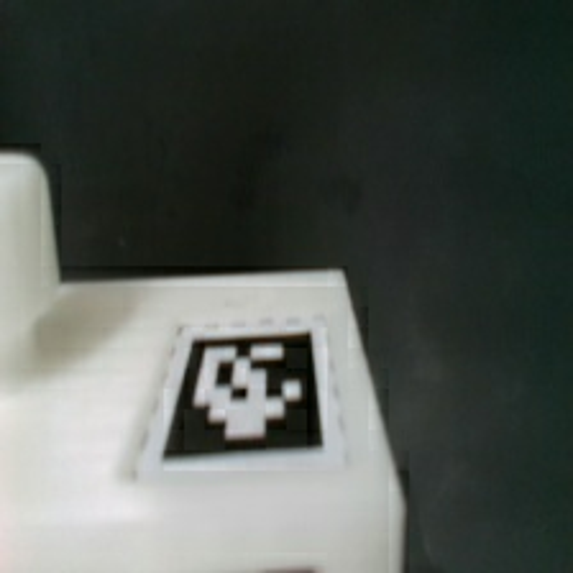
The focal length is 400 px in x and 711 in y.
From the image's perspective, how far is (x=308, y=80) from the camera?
124mm

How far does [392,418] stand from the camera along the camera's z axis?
0.483 feet

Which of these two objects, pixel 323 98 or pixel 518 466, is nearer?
pixel 323 98

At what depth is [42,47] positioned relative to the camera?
0.119 m

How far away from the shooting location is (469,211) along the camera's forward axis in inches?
5.25

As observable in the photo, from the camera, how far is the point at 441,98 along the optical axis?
126 millimetres

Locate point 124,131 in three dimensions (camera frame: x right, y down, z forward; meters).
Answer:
(-0.051, -0.026, 0.124)

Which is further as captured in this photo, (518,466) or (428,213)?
(518,466)

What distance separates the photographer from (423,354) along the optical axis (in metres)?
0.143

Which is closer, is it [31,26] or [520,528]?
[31,26]

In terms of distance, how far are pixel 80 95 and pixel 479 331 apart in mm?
137

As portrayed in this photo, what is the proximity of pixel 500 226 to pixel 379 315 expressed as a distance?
0.043 m

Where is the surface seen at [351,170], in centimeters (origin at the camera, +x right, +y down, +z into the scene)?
(2.0, -2.0, 12.9)

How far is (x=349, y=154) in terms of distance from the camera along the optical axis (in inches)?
5.05

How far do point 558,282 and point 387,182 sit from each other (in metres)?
0.064

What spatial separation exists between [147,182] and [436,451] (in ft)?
0.377

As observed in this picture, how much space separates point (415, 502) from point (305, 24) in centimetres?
10.6

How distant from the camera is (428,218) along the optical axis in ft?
0.438

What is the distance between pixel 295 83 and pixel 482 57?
0.188 feet

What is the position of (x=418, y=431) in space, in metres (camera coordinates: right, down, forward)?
(0.047, 0.031, 0.149)

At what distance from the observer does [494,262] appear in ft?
0.450
